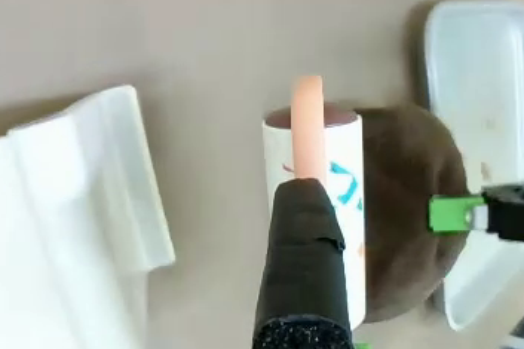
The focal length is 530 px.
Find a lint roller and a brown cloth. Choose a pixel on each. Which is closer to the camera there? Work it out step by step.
Lint roller: pixel (316, 208), depth ~ 14.4 cm
Brown cloth: pixel (410, 211), depth ~ 34.5 cm
Comparison: 14.4 < 34.5
Closer: lint roller
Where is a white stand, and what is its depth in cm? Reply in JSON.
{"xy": [40, 232], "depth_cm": 18.5}
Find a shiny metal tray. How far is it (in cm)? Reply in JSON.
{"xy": [492, 57], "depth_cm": 62.7}
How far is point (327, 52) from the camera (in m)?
0.404
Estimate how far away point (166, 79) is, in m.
0.306
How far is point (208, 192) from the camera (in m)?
0.346
